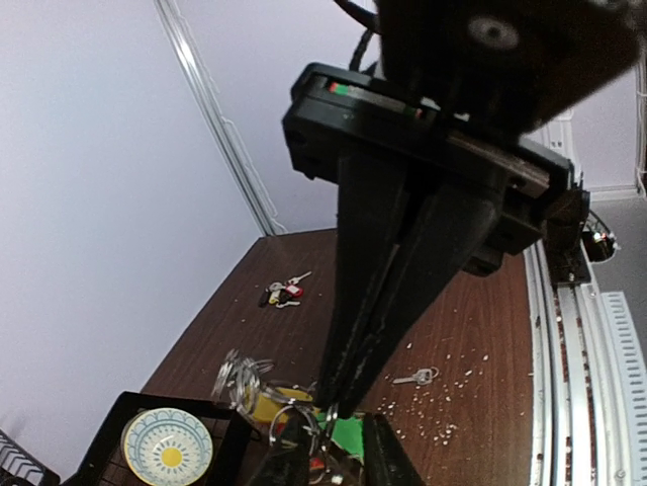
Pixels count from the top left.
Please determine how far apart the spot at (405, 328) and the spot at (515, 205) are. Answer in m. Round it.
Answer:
0.06 m.
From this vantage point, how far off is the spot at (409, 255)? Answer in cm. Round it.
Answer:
9 cm.
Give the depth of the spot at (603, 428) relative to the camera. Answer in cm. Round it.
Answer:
26 cm.
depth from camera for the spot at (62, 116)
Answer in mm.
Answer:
484 mm.
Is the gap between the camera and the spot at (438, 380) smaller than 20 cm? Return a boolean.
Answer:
False
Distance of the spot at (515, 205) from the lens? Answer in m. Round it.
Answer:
0.11 m.
